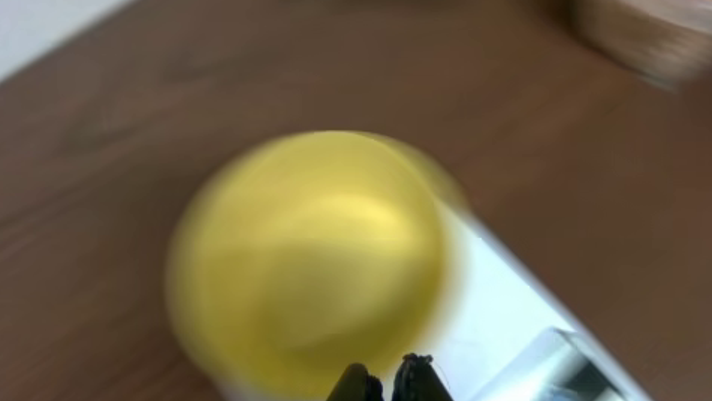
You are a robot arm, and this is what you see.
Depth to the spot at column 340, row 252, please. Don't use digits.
two hundred forty-three millimetres
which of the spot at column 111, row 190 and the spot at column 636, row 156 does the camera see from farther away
the spot at column 111, row 190
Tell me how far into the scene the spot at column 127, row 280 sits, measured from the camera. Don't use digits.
three hundred three millimetres
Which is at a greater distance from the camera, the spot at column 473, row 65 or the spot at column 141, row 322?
the spot at column 473, row 65
